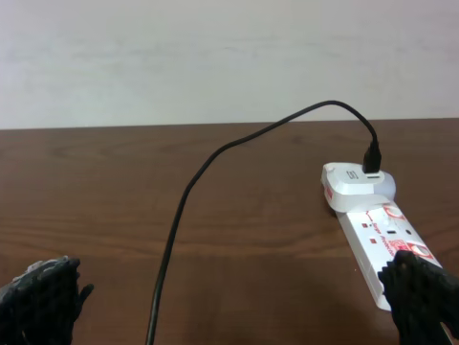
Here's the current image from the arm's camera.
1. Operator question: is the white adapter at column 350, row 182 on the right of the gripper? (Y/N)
Y.
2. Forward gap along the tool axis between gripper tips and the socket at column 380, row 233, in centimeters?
18.0 cm.
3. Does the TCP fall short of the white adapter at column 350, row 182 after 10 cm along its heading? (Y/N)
Y.
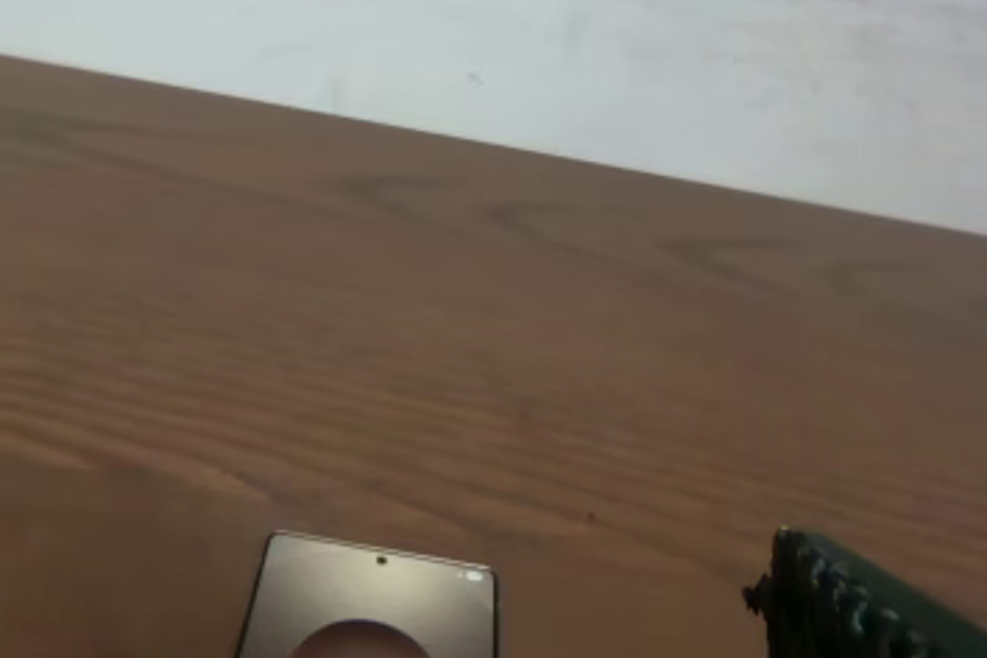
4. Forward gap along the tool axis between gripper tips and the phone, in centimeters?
12.8 cm.
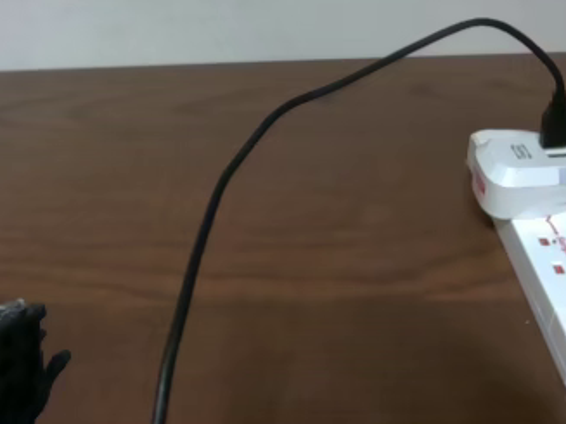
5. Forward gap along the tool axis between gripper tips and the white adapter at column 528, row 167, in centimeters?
21.9 cm.
